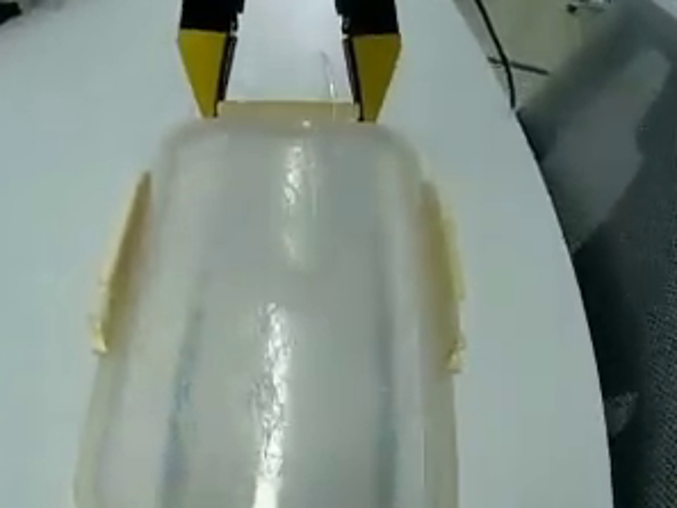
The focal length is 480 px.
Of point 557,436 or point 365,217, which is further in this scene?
point 557,436

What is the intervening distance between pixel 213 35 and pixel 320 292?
0.12 meters

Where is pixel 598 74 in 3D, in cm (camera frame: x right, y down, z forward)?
(21.7, -15.8, 33.9)

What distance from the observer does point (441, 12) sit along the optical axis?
538 millimetres

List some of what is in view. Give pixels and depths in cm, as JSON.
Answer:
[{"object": "container", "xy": [276, 351], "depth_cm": 15.5}]

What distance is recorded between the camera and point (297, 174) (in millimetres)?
199

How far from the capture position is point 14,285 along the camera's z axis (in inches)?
10.36

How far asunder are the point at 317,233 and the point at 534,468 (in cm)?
16.9

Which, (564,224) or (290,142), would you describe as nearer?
(290,142)

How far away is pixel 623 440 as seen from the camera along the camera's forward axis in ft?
0.85

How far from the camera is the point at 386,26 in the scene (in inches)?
7.42

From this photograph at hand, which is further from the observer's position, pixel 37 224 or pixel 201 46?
pixel 37 224

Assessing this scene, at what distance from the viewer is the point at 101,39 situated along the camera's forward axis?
0.46 metres

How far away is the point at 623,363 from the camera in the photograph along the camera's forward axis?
29.0cm

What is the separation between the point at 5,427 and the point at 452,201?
1.044ft

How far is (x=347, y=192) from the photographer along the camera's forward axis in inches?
7.78

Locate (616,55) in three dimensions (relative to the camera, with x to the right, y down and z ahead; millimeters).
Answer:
(226, -169, 319)

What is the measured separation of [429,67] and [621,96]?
0.612 feet
